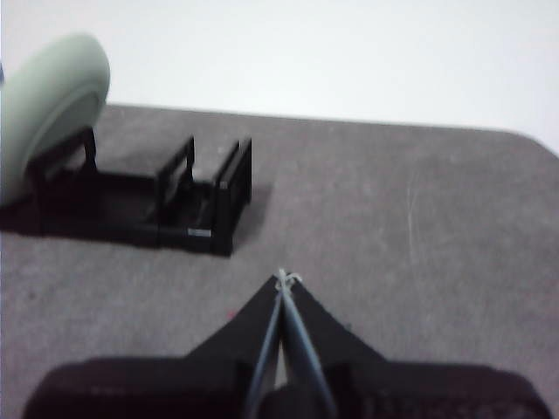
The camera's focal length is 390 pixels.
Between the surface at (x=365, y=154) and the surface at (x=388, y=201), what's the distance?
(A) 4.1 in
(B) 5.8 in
B
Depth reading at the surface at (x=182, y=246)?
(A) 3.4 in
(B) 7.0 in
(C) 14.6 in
C
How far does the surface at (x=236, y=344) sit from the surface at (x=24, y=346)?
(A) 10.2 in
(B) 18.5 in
A
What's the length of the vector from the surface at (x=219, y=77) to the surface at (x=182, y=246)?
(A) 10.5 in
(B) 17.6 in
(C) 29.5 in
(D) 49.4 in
B
